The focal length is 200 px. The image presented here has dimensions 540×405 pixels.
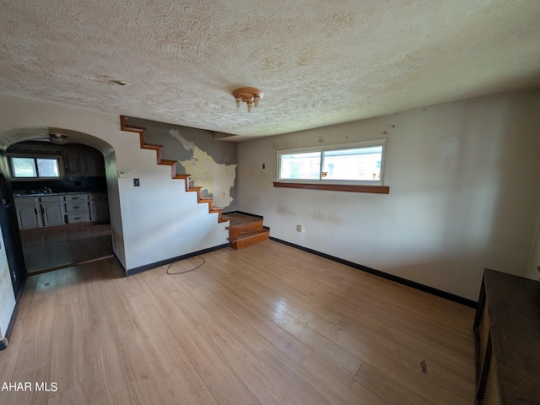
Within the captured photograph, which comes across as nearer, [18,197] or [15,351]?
[15,351]

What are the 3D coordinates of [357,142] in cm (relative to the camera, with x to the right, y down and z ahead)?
(124, -86, 285)

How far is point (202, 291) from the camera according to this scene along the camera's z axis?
2428mm

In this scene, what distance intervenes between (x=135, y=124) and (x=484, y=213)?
457cm

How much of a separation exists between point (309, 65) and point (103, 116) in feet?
8.22

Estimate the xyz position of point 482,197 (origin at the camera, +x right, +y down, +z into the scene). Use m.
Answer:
(2.14, -0.06, 2.02)

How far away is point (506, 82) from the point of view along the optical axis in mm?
1622

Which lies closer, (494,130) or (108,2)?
(108,2)

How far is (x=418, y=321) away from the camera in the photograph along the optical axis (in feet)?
6.47

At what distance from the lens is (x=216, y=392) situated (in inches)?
51.8

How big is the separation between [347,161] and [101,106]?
3.18m

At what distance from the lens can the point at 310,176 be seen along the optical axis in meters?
3.54

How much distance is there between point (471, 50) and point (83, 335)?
3.54 meters

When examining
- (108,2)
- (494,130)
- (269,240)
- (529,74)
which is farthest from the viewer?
(269,240)

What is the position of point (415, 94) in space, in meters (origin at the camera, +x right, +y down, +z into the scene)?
(1.35, -1.00, 1.85)

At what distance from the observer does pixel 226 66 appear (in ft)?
4.56

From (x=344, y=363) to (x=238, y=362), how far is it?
81 cm

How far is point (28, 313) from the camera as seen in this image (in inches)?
78.6

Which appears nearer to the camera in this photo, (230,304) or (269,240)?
(230,304)

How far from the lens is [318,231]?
3.46 m

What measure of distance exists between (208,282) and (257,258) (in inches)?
37.6

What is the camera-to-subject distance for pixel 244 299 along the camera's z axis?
90.4 inches

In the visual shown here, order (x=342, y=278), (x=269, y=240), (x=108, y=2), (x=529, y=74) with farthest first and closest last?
(x=269, y=240), (x=342, y=278), (x=529, y=74), (x=108, y=2)
